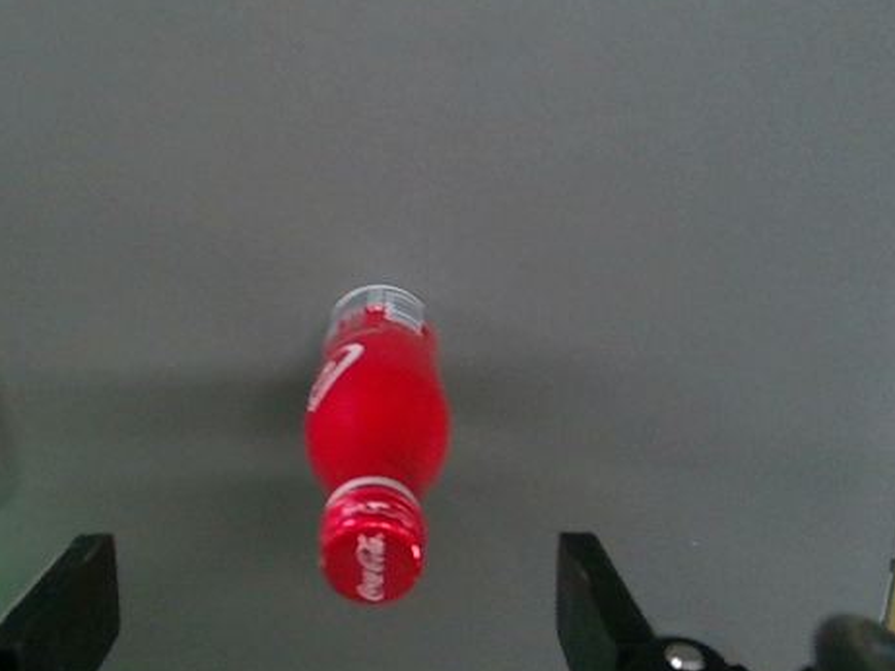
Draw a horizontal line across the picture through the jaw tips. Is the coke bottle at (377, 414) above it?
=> Yes.
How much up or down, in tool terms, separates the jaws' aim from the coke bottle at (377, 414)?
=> Up 0.003 m.
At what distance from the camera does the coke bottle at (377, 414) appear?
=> 0.240 m.
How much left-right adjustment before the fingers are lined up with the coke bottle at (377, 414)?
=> Right 0.010 m.
